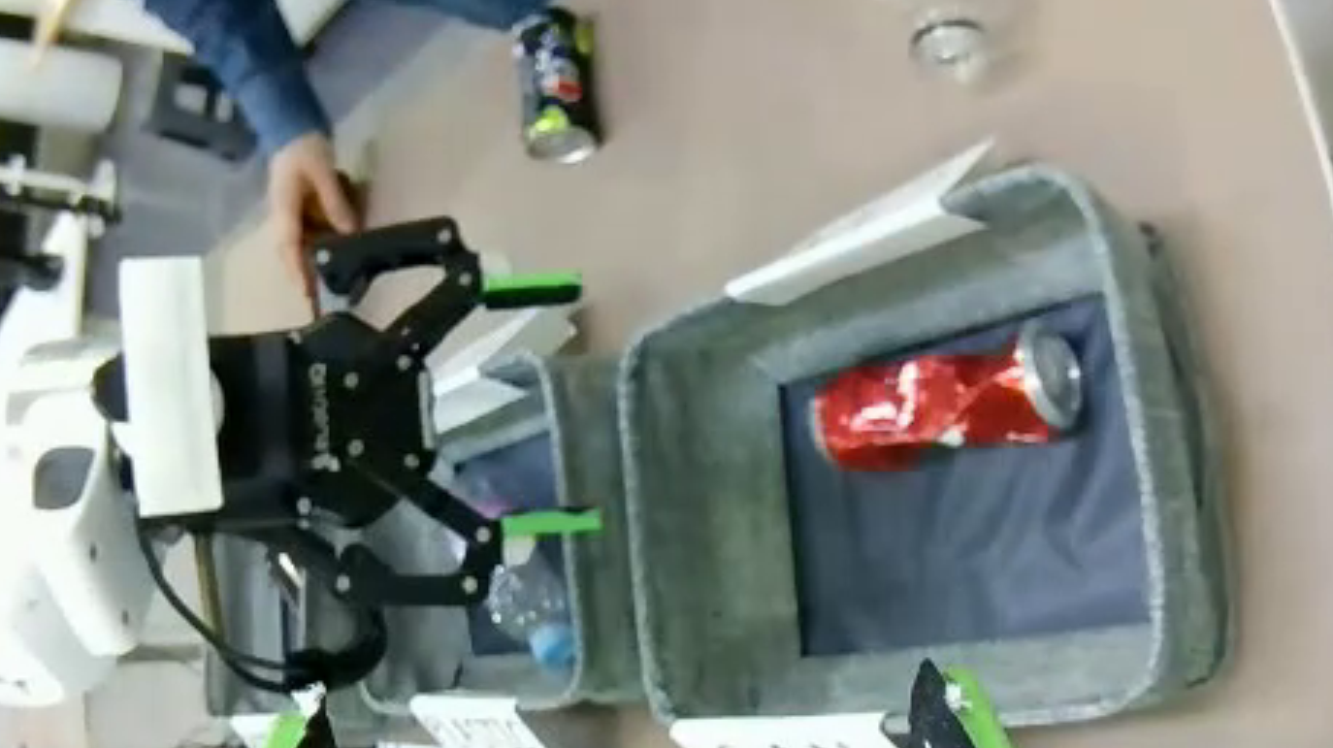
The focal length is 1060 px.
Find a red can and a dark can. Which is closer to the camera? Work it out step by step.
Red can: at (947, 394), depth ≈ 48.3 cm
Dark can: at (557, 80), depth ≈ 74.3 cm
Comparison: 48.3 < 74.3
Closer: red can
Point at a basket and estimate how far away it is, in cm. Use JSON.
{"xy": [1162, 475], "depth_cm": 36.7}
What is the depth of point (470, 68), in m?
0.902
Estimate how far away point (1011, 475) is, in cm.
50.1
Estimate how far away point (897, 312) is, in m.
0.540
